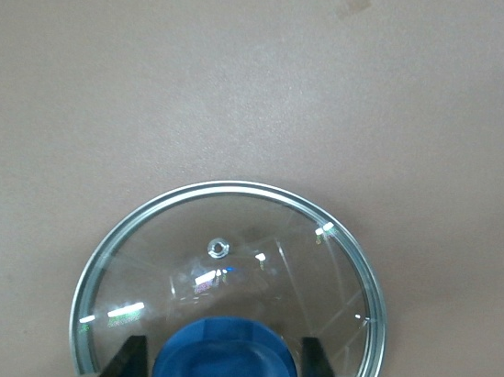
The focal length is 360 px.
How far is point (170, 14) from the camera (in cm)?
18.5
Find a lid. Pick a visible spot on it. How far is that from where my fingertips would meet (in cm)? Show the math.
Where the fingertips would meet: pixel (224, 351), depth ≈ 16.4 cm
Lid: pixel (227, 249), depth ≈ 18.8 cm
Forward = object depth - fingertip depth = 18.8 - 16.4 = 2.4 cm
Right of the fingertips ≈ 0.0 cm
Down from the fingertips ≈ -4.5 cm
Total distance = √(forward² + right² + down²) = √(2.4² + 0.0² + (-4.5)²) = 5.1 cm
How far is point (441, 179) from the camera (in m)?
0.195
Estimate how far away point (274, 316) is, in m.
0.192
